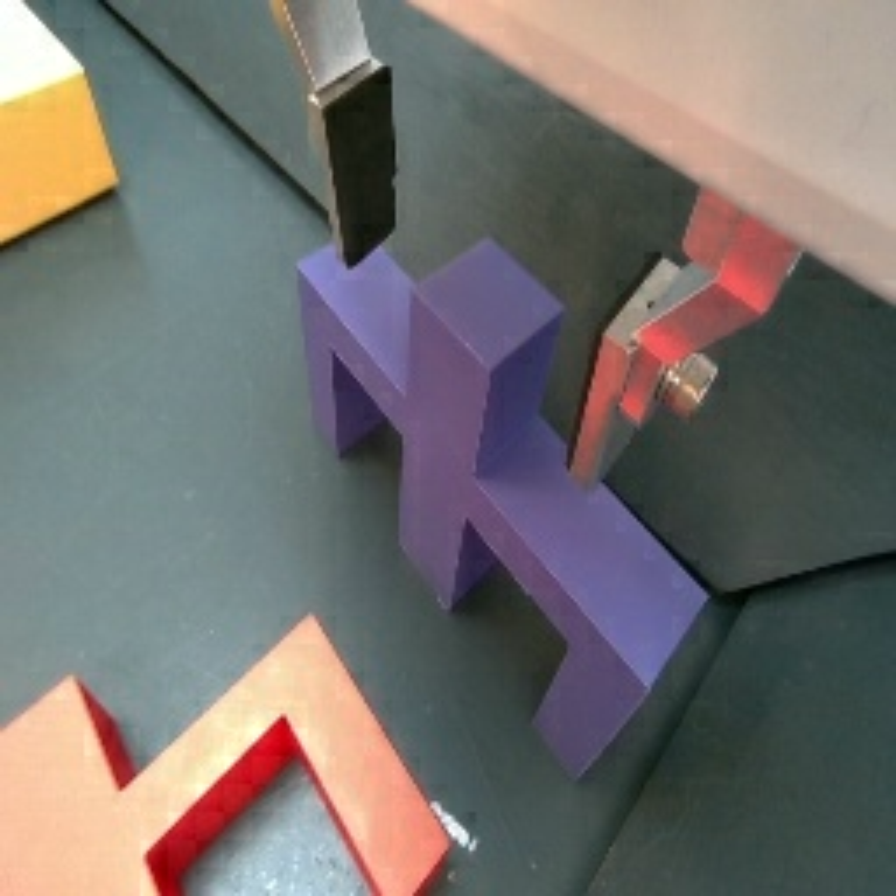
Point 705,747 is 1.8 centimeters above the table.
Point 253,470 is 0.0 centimeters above the table.
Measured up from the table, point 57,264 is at 0.0 centimeters.
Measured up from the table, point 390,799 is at 3.1 centimeters.
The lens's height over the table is 19.8 centimeters.
